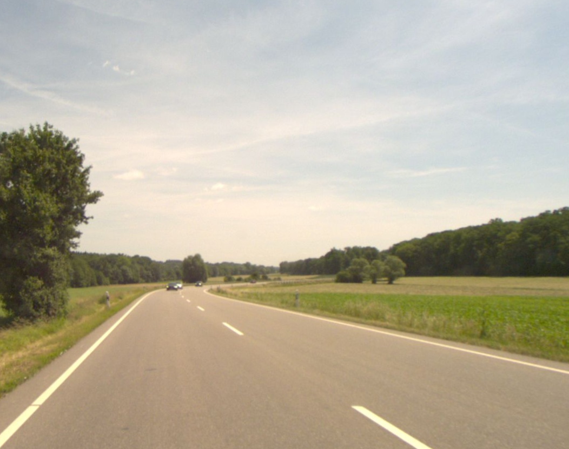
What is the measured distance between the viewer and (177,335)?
46.3 feet

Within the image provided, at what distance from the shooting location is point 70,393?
6610 millimetres

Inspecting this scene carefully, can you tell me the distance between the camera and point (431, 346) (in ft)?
41.2

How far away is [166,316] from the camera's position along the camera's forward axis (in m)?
21.6

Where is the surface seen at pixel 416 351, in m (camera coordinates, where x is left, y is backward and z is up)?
(-2.73, -11.61, -2.80)

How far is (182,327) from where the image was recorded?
16362 millimetres

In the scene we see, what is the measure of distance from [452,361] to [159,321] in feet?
38.5

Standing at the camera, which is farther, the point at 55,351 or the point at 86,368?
the point at 55,351

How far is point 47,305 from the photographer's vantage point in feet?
67.5

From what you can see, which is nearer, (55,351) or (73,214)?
(55,351)

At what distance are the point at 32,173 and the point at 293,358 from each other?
53.4 feet

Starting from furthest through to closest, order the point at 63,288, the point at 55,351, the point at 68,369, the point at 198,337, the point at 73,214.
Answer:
1. the point at 73,214
2. the point at 63,288
3. the point at 198,337
4. the point at 55,351
5. the point at 68,369

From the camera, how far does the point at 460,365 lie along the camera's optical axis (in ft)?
32.8

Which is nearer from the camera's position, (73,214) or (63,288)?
(63,288)

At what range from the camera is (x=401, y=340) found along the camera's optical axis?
44.6ft

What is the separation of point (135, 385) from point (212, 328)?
9.35 meters

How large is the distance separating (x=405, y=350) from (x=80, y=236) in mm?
20394

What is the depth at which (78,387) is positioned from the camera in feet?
23.1

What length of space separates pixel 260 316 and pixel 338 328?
5791mm

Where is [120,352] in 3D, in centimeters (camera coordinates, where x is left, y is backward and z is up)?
(376, -1063, -291)

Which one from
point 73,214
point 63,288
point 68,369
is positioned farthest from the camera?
point 73,214

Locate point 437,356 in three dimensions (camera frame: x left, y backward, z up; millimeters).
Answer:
(-3009, -11054, -2765)

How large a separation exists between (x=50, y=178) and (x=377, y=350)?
15.7 meters
